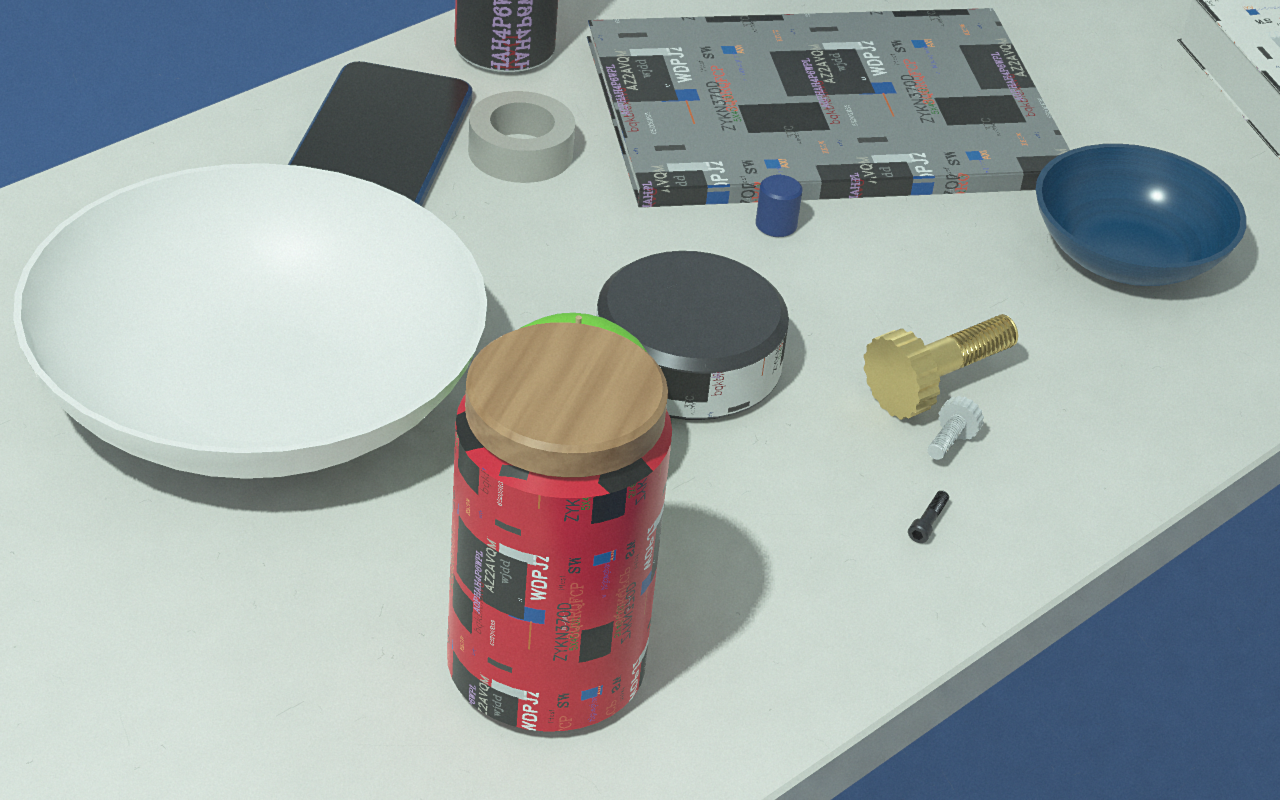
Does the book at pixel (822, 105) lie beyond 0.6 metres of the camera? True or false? true
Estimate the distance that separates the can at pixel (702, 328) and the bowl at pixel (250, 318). 0.204 metres
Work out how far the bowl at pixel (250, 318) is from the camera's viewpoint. 1.097 metres
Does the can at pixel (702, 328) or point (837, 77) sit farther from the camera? point (837, 77)
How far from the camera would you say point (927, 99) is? 1.266 metres
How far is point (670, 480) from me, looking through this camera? 1.043 metres
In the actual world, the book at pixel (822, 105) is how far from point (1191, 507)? 0.314 metres
